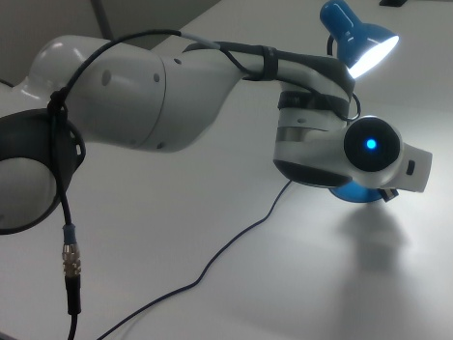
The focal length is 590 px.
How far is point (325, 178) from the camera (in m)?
0.77
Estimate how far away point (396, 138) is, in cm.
73.7
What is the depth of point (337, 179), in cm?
77.5
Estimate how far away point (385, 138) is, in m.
0.73
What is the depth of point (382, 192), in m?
0.99
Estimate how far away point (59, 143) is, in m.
0.52
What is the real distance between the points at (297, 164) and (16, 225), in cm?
35.4
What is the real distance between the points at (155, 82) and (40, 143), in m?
0.14
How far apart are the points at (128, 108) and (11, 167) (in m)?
0.13
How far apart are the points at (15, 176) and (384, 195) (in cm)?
62.3
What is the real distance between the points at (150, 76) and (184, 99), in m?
0.04
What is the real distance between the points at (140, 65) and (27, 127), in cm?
13.1
